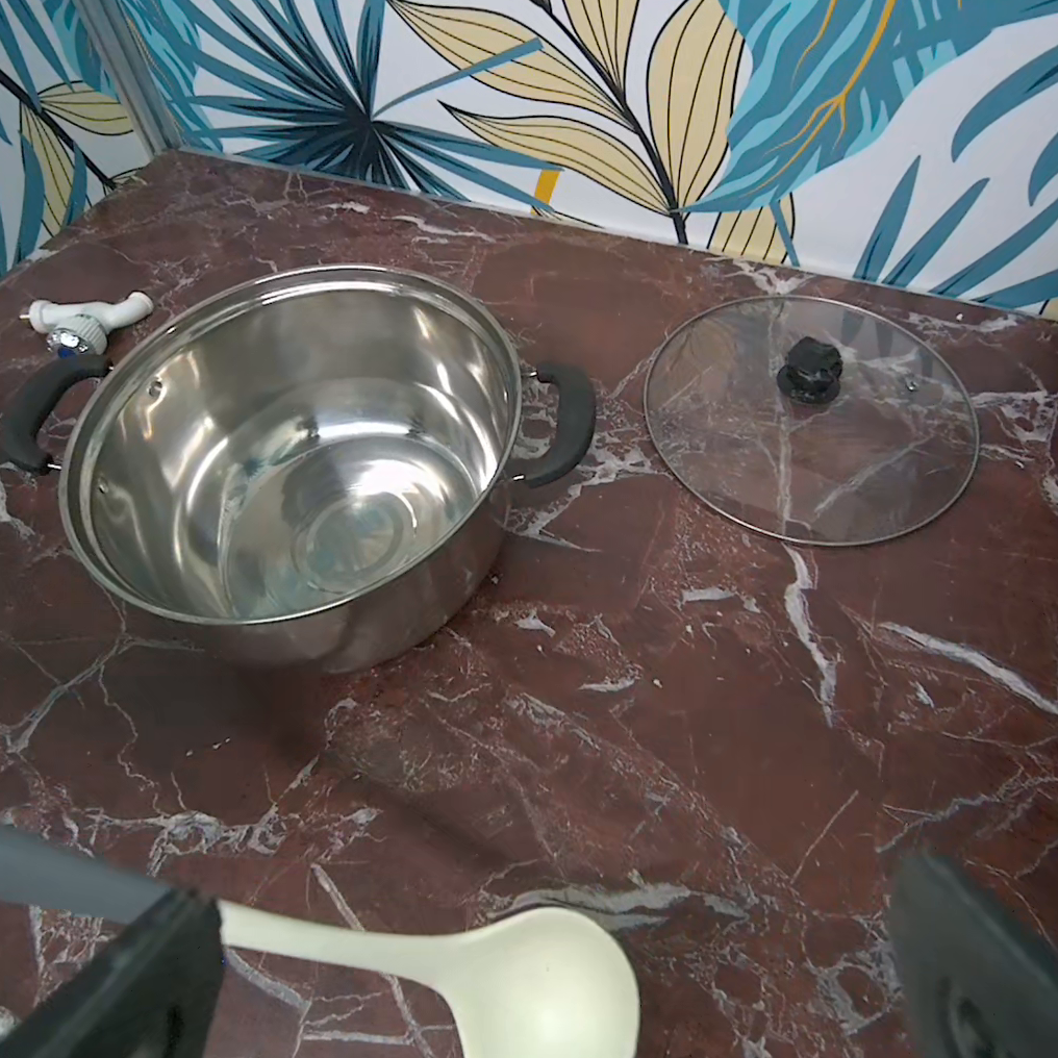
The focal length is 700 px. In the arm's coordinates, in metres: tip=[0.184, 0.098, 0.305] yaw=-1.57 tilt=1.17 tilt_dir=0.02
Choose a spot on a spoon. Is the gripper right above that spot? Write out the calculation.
Spoon: at (532, 980)
Going straight down, the gripper lands at: (583, 1043)
Error right in the image ~ -0.019 m
Error up in the image ~ 0.019 m
Image right, in the arm's axes = (cos(yaw), sin(yaw)) = (cos(-1.57), sin(-1.57)) = (0.001, -1.000)
Image up, in the arm's axes = (-sin(yaw), cos(yaw)) = (1.000, 0.001)
Move = error right * image right + error up * image up = -0.019 * (0.001, -1.000) + 0.019 * (1.000, 0.001) = (0.019, 0.019) m
New position = tip + move = (0.184, 0.098) + (0.019, 0.019) = (0.203, 0.117) m
Length of the move = sqrt(0.019**2 + 0.019**2) = 0.027 m
Lined up (within 0.02 m)? 0.027 >= 0.02, so no
